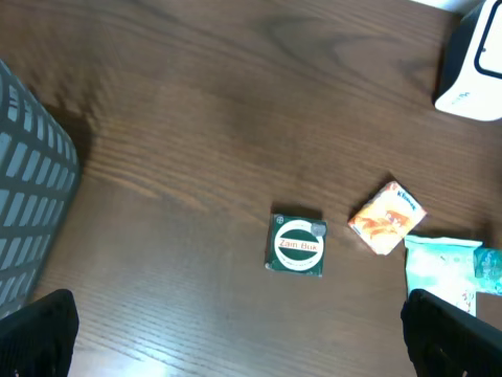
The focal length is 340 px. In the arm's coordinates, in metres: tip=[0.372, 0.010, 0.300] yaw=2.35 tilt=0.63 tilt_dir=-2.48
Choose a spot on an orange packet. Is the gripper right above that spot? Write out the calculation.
Orange packet: pixel (388, 216)
Spot straight below the gripper: (212, 261)
Error right in the image ≈ 0.200 m
Error up in the image ≈ 0.053 m
Image right, in the arm's axes = (cos(yaw), sin(yaw)) = (cos(2.35), sin(2.35)) = (-0.703, 0.711)
Image up, in the arm's axes = (-sin(yaw), cos(yaw)) = (-0.711, -0.703)
Move = error right × image right + error up × image up = 0.200 × (-0.703, 0.711) + 0.053 × (-0.711, -0.703) = (-0.178, 0.105) m
Goal = tip + move = (0.372, 0.010) + (-0.178, 0.105) = (0.194, 0.115) m
Distance to move = √((-0.178)² + 0.105²) = 0.207 m
Lined up (within 0.02 m)? 0.207 ≥ 0.02, so no
